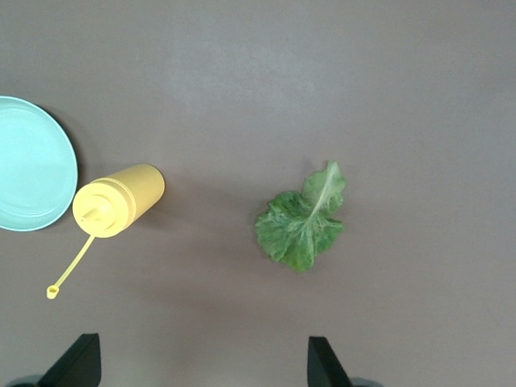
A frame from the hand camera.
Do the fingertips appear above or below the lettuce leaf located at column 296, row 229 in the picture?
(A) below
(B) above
A
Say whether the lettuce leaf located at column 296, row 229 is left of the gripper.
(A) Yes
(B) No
B
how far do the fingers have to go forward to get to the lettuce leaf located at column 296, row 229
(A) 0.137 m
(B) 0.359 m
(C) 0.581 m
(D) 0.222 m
B
